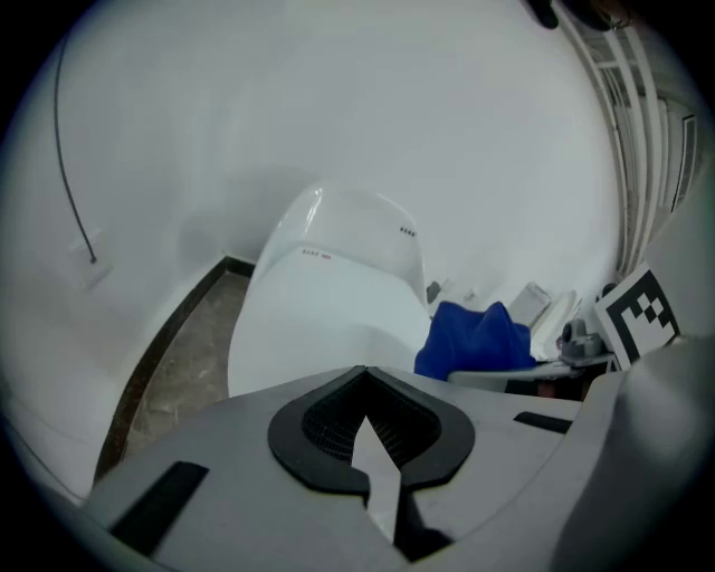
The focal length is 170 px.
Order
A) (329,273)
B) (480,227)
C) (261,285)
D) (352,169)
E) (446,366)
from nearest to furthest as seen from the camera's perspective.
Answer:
(446,366)
(261,285)
(329,273)
(352,169)
(480,227)

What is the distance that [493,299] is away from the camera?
43.74 inches

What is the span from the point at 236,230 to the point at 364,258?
65.2cm

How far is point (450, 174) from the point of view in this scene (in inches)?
24.09

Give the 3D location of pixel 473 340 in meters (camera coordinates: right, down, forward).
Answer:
(0.097, 0.047, 0.127)

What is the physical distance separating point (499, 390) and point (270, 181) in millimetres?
831

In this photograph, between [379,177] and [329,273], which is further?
[379,177]

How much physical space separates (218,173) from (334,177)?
1.597 ft

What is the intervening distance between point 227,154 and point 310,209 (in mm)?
560

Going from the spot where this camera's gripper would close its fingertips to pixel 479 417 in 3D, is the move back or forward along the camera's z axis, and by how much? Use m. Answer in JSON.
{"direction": "back", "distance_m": 0.060}

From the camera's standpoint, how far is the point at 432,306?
109.0cm

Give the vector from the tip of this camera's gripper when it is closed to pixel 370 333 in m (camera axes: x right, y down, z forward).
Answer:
(0.008, 0.028, 0.175)

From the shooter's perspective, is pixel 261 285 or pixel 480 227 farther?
pixel 480 227

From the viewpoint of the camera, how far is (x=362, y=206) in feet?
1.323

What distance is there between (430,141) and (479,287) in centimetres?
94.4

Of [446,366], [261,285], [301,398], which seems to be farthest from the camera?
[261,285]

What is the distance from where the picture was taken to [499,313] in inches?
5.08

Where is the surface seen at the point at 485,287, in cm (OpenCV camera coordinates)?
(87.2, 1.0, 103.1)

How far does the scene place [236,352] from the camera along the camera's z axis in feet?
0.547

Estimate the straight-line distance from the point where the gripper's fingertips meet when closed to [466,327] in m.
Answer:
0.093

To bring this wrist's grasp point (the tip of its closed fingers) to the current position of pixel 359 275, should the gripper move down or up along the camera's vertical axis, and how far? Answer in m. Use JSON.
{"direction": "up", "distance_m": 0.078}

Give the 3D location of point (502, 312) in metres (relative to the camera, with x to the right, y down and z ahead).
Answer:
(0.130, 0.024, 0.129)

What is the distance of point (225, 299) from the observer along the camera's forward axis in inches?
25.71

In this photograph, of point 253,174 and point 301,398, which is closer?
point 301,398

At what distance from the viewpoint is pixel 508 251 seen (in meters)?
0.878

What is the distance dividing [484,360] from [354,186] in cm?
42.1

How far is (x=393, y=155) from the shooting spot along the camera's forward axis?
1.841 ft
